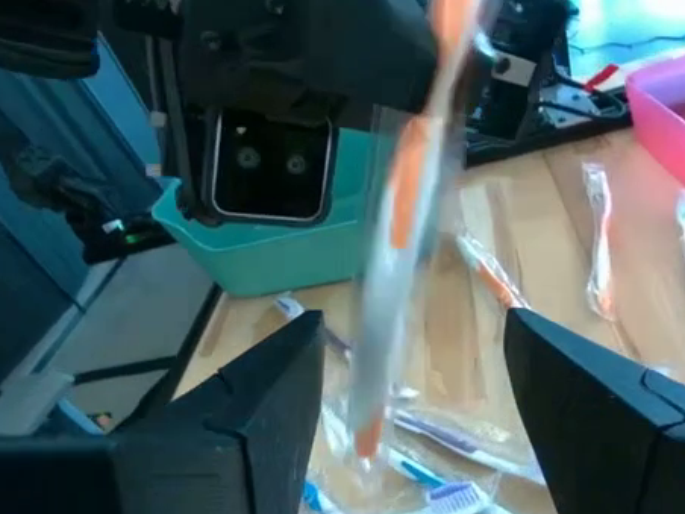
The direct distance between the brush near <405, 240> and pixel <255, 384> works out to 1.6 in.
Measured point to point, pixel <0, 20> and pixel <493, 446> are 11.9 in apart.
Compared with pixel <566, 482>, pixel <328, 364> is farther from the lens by 13.0 in.
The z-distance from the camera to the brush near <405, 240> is 3.7 in.
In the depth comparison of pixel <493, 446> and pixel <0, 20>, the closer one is pixel <0, 20>.
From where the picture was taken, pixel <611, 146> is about 20.0 in away.
